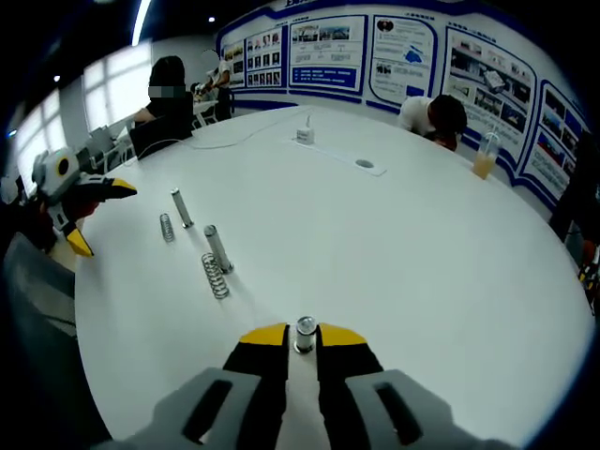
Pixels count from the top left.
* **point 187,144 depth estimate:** 50.7 centimeters
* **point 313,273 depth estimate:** 19.7 centimeters
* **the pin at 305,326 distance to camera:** 10.4 centimeters
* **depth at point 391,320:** 15.9 centimeters
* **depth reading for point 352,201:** 29.1 centimeters
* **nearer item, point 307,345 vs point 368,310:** point 307,345
